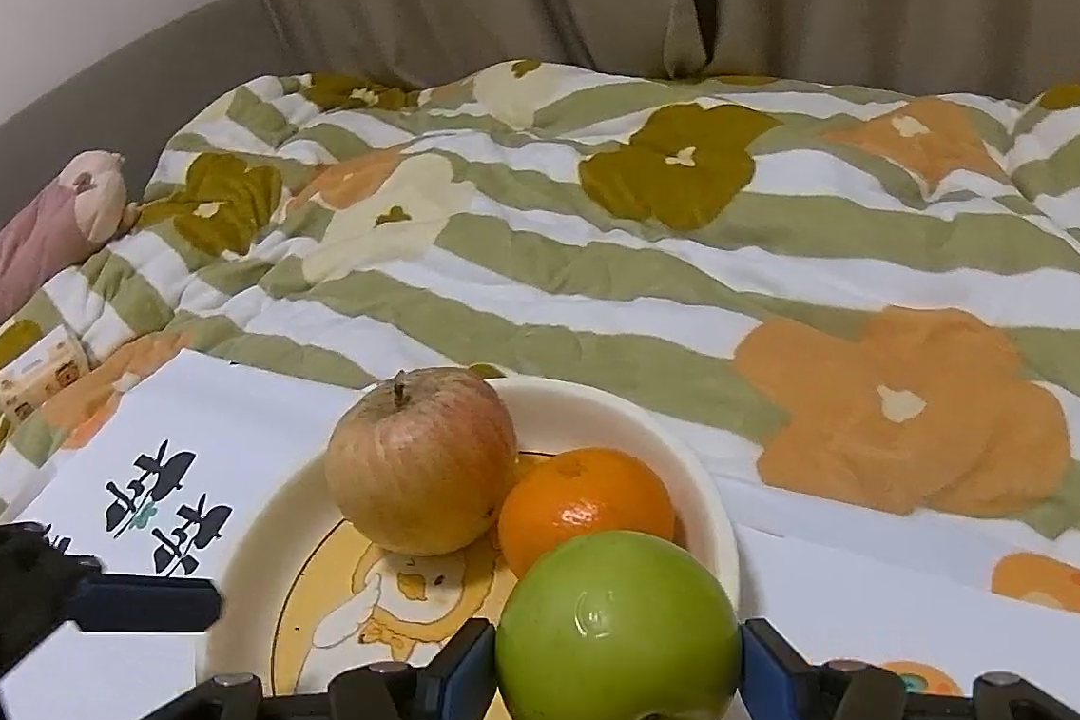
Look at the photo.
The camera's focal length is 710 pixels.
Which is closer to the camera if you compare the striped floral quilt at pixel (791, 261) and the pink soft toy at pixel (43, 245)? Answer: Of the striped floral quilt at pixel (791, 261) and the pink soft toy at pixel (43, 245), the camera is closer to the striped floral quilt.
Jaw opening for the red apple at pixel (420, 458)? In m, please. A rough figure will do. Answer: The span of the red apple at pixel (420, 458) from edge to edge is 0.07 m.
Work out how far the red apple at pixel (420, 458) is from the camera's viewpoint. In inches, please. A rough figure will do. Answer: Seen from the camera, the red apple at pixel (420, 458) lies at a depth of 9 in.
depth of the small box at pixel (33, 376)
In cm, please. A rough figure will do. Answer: From the lens, the small box at pixel (33, 376) is about 75 cm away.
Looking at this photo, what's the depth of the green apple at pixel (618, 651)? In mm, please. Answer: Seen from the camera, the green apple at pixel (618, 651) lies at a depth of 118 mm.
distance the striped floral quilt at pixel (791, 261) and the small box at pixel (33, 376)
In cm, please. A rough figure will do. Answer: The real-world distance between the striped floral quilt at pixel (791, 261) and the small box at pixel (33, 376) is approximately 100 cm.
